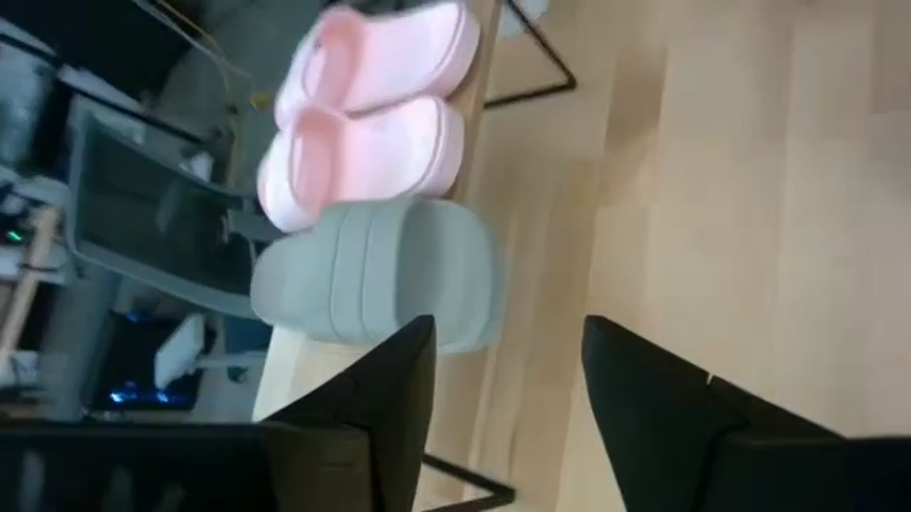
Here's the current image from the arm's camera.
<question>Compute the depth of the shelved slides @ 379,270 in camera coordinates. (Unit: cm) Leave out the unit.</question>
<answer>28.2</answer>
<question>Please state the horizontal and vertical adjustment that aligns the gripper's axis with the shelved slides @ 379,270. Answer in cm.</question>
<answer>left 6.0, then down 4.6</answer>
